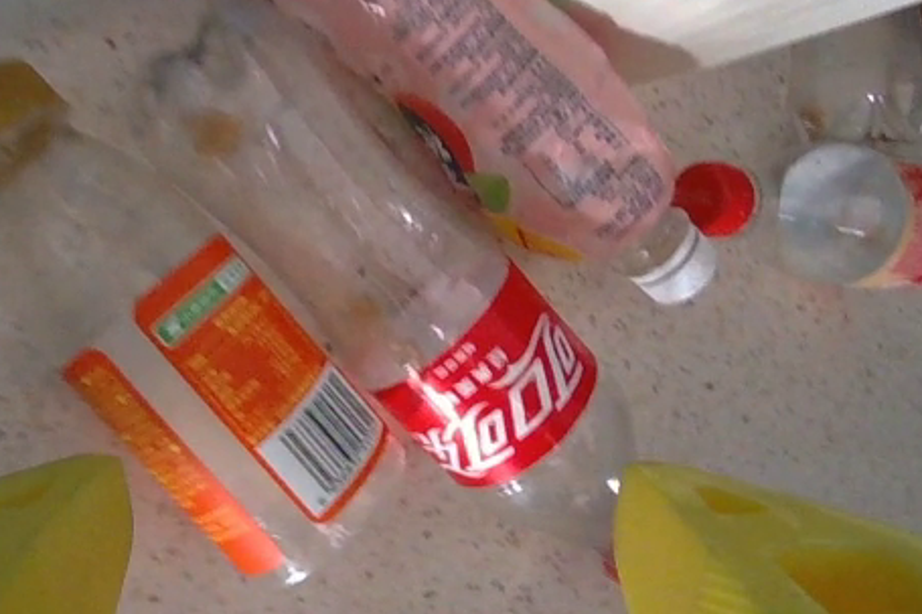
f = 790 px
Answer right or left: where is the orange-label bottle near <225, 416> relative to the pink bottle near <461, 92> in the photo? Left.
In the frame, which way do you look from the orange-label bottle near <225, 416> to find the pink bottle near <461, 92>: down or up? Up.
